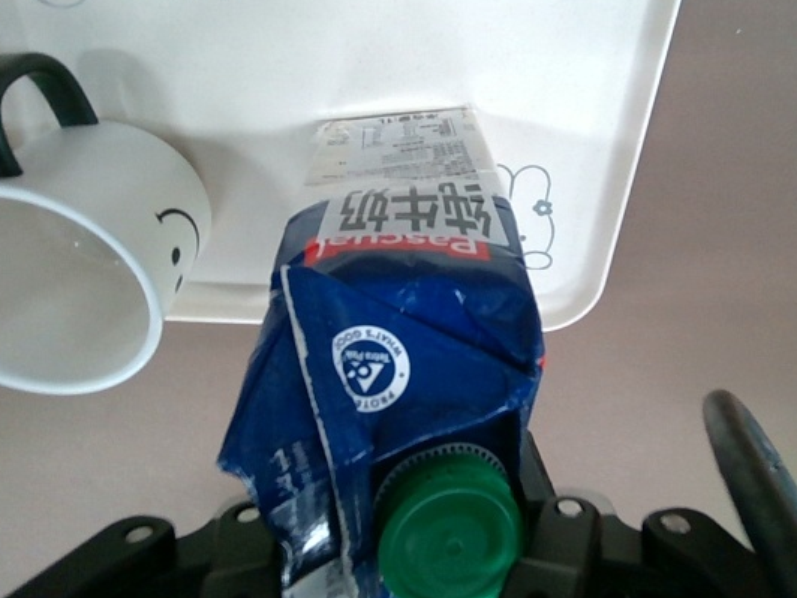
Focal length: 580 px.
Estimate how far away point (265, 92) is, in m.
0.266
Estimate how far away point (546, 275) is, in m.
0.328
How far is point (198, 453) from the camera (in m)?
0.393
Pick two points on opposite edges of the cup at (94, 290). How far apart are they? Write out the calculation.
True size ≈ 12.1 cm
Edges: (94, 114), (94, 390)
Apparent size = 390 − 114 = 276 px
